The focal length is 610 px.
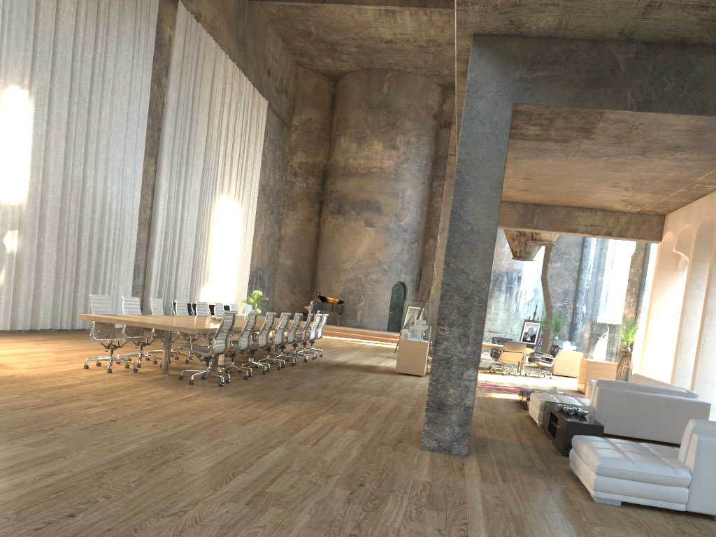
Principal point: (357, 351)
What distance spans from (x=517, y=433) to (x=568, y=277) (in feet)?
42.8

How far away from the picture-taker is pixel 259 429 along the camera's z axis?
588 cm

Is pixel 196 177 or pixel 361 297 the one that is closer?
pixel 196 177

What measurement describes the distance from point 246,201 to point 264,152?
9.59 feet

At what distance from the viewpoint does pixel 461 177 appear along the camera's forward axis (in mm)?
5661

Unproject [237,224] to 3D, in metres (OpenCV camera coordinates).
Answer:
(-4.32, -4.57, 22.03)

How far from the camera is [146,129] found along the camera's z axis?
15324mm

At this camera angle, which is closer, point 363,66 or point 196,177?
point 196,177

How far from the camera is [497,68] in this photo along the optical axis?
18.2 feet

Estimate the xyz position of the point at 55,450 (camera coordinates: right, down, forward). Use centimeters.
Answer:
(-217, 71, 441)

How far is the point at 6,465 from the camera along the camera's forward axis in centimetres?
396

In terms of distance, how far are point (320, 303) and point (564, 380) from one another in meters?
12.4

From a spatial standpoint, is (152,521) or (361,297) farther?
(361,297)

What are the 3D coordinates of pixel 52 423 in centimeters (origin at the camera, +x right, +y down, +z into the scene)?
(-258, 61, 519)

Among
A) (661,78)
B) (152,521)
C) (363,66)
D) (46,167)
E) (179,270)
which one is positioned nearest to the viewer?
(152,521)

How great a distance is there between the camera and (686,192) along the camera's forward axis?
10448 millimetres

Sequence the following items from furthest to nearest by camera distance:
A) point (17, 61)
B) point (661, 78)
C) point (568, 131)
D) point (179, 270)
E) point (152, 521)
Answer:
point (179, 270) > point (17, 61) > point (568, 131) > point (661, 78) > point (152, 521)

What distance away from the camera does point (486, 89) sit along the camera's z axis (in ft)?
18.3

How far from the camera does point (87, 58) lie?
12714 millimetres

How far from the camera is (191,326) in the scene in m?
8.07

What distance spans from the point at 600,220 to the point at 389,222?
15.0 metres

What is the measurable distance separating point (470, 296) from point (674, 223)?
27.2 feet

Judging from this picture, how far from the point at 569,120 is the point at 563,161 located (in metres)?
3.82
